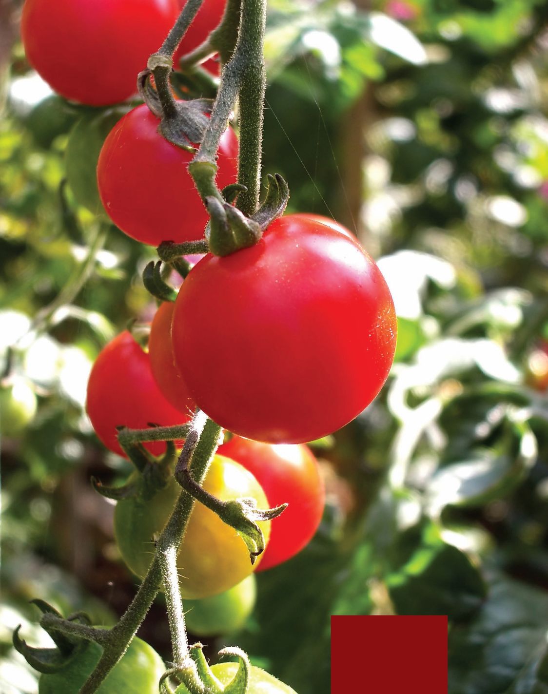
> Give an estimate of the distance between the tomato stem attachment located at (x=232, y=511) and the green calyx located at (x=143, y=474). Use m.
About 0.030 m
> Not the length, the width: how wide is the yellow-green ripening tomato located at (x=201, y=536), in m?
About 0.026 m
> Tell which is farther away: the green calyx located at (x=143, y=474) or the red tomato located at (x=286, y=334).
The green calyx
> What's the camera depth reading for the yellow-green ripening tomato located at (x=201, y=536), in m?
About 0.193 m
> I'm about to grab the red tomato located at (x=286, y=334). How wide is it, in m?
About 0.032 m
